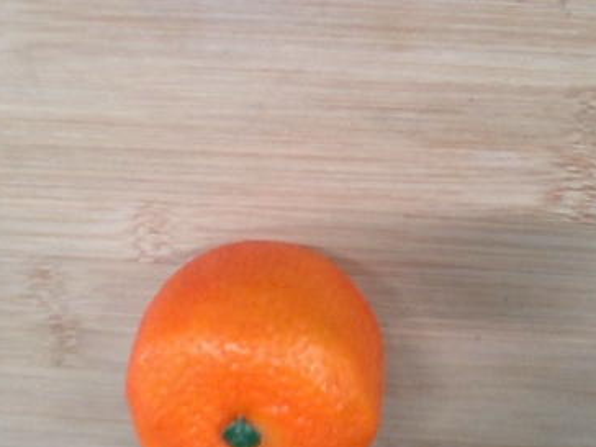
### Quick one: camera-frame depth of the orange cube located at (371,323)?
Orange cube not visible

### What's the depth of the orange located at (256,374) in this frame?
141mm

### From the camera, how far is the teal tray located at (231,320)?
No teal tray in view

